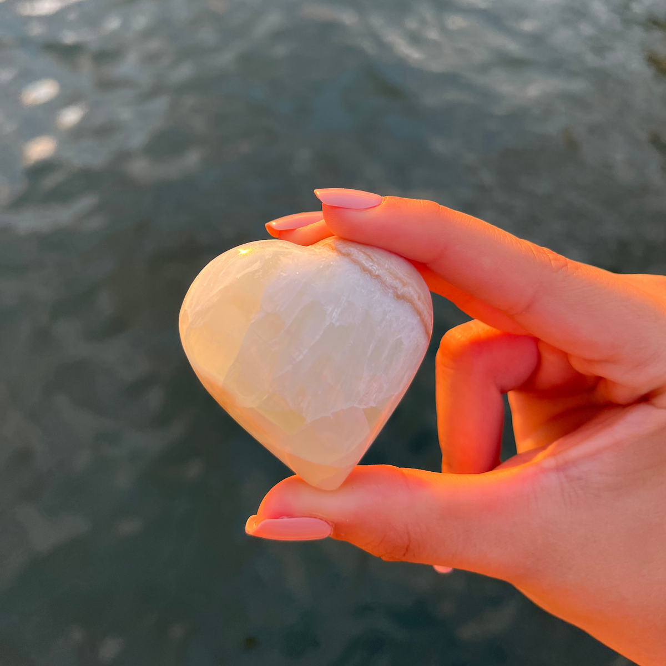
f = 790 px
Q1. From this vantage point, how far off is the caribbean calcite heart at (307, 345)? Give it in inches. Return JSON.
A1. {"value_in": 7}

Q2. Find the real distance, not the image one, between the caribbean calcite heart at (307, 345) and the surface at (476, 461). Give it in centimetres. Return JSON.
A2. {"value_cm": 7}

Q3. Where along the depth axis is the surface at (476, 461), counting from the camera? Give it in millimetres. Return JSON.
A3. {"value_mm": 215}

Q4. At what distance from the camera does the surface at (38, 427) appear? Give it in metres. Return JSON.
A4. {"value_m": 0.23}

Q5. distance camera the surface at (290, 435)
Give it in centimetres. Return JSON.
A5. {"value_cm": 17}

